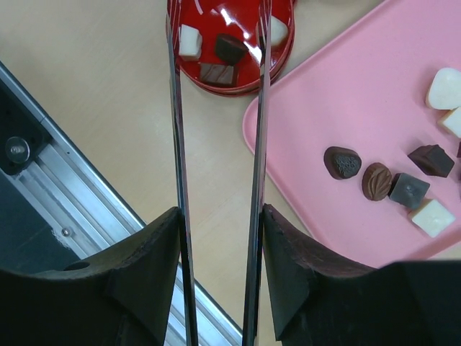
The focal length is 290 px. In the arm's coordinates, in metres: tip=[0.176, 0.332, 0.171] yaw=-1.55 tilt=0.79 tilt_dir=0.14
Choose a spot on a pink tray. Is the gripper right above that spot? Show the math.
Pink tray: at (354, 96)
Where the gripper would land: (243, 181)
Gap right in the image ≈ 0.104 m
Gap up in the image ≈ 0.079 m
Image right, in the arm's axes = (cos(yaw), sin(yaw)) = (cos(-1.55), sin(-1.55)) = (0.021, -1.000)
Image up, in the arm's axes = (-sin(yaw), cos(yaw)) = (1.000, 0.021)
Move = gap right · image right + gap up · image up = 0.104 · (0.021, -1.000) + 0.079 · (1.000, 0.021) = (0.081, -0.102) m
Goal = tip + move = (0.176, 0.332) + (0.081, -0.102) = (0.257, 0.230) m
Distance to move = √(0.081² + (-0.102)²) = 0.130 m
Lined up (within 0.02 m)? 0.130 ≥ 0.02, so no
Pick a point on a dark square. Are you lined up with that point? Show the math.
Dark square: at (408, 190)
Where the gripper would land: (243, 181)
Gap right in the image ≈ 0.148 m
Gap up in the image ≈ -0.006 m
Image right, in the arm's axes = (cos(yaw), sin(yaw)) = (cos(-1.55), sin(-1.55)) = (0.021, -1.000)
Image up, in the arm's axes = (-sin(yaw), cos(yaw)) = (1.000, 0.021)
Move = gap right · image right + gap up · image up = 0.148 · (0.021, -1.000) + (-0.006) · (1.000, 0.021) = (-0.003, -0.148) m
Goal = tip + move = (0.176, 0.332) + (-0.003, -0.148) = (0.173, 0.184) m
Distance to move = √((-0.003)² + (-0.148)²) = 0.148 m
Lined up (within 0.02 m)? 0.148 ≥ 0.02, so no
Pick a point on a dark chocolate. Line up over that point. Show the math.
Dark chocolate: at (431, 158)
Where the gripper would land: (243, 181)
Gap right in the image ≈ 0.162 m
Gap up in the image ≈ 0.023 m
Image right, in the arm's axes = (cos(yaw), sin(yaw)) = (cos(-1.55), sin(-1.55)) = (0.021, -1.000)
Image up, in the arm's axes = (-sin(yaw), cos(yaw)) = (1.000, 0.021)
Move = gap right · image right + gap up · image up = 0.162 · (0.021, -1.000) + 0.023 · (1.000, 0.021) = (0.026, -0.162) m
Goal = tip + move = (0.176, 0.332) + (0.026, -0.162) = (0.202, 0.170) m
Distance to move = √(0.026² + (-0.162)²) = 0.164 m
Lined up to begin with (within 0.02 m)? 0.164 ≥ 0.02, so no
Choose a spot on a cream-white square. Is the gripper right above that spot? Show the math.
Cream-white square: at (433, 218)
Where the gripper would land: (243, 181)
Gap right in the image ≈ 0.170 m
Gap up in the image ≈ -0.031 m
Image right, in the arm's axes = (cos(yaw), sin(yaw)) = (cos(-1.55), sin(-1.55)) = (0.021, -1.000)
Image up, in the arm's axes = (-sin(yaw), cos(yaw)) = (1.000, 0.021)
Move = gap right · image right + gap up · image up = 0.170 · (0.021, -1.000) + (-0.031) · (1.000, 0.021) = (-0.027, -0.171) m
Goal = tip + move = (0.176, 0.332) + (-0.027, -0.171) = (0.149, 0.161) m
Distance to move = √((-0.027)² + (-0.171)²) = 0.173 m
Lined up (within 0.02 m)? 0.173 ≥ 0.02, so no
